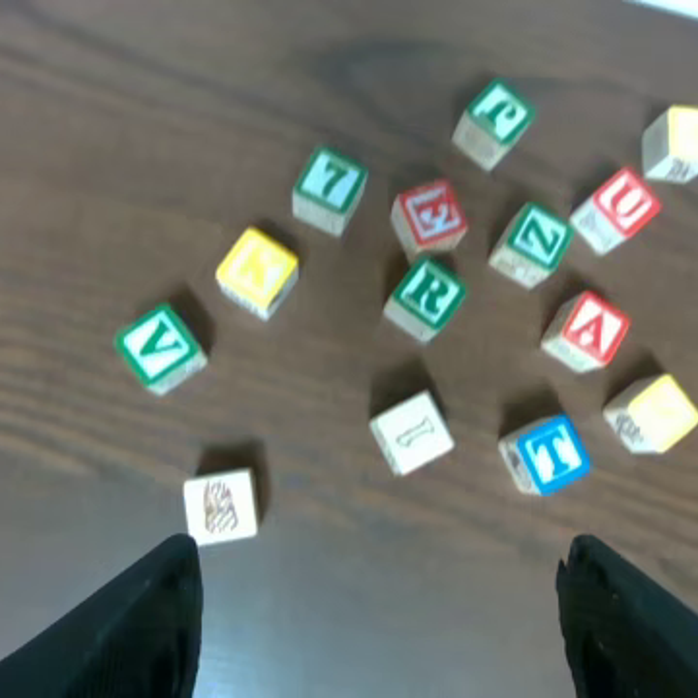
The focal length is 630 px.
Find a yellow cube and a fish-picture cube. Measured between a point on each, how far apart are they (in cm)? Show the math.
Yellow cube: pixel (258, 272), depth ~ 30.9 cm
Fish-picture cube: pixel (495, 123), depth ~ 33.9 cm
Gap in the image plane ~ 14.8 cm
Depth gap = 33.9 - 30.9 = 3.0 cm
Straight-line distance = sqrt(gap in the image plane**2 + depth gap**2) = sqrt(14.8**2 + 3.0**2) = 15.1 cm
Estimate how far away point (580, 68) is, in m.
0.387
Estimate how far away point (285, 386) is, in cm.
33.1
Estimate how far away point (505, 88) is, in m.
0.344
